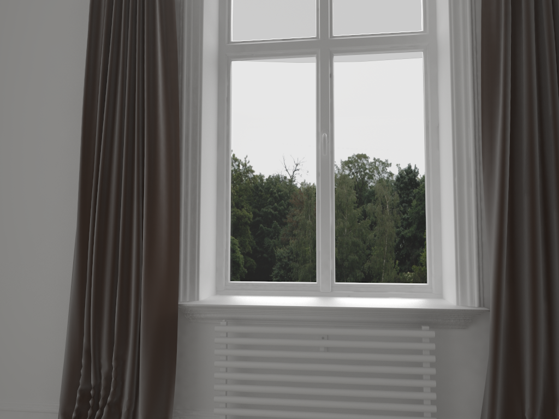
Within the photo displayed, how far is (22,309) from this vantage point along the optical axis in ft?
7.38

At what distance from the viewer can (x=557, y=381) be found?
1802 mm

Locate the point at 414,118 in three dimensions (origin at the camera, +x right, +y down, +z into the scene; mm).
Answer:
(678, -459, 2428)

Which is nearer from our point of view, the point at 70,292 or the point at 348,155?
the point at 70,292

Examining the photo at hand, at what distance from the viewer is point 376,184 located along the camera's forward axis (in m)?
2.43

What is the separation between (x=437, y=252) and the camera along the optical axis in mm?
2333

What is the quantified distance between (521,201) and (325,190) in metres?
0.89

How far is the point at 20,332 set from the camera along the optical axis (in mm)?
2241

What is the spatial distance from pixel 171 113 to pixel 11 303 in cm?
117

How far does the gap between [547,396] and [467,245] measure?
0.63 meters

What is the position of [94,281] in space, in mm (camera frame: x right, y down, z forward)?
(-786, 307, 2054)

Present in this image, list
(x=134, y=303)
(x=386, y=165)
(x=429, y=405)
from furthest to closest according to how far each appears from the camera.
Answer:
1. (x=386, y=165)
2. (x=134, y=303)
3. (x=429, y=405)

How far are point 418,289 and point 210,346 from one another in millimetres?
1023

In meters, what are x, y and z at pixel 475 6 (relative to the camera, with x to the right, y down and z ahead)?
(0.84, -0.87, 2.08)

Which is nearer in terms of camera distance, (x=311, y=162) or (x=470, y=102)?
(x=470, y=102)

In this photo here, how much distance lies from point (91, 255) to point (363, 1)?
72.1 inches

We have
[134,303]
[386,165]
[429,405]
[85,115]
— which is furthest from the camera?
[386,165]

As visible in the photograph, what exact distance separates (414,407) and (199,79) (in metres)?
1.68

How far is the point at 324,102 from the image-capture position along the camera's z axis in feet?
8.07

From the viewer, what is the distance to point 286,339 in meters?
1.97

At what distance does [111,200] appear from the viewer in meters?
2.10

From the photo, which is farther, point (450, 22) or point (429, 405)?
point (450, 22)

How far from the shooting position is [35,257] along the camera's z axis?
2.26 metres
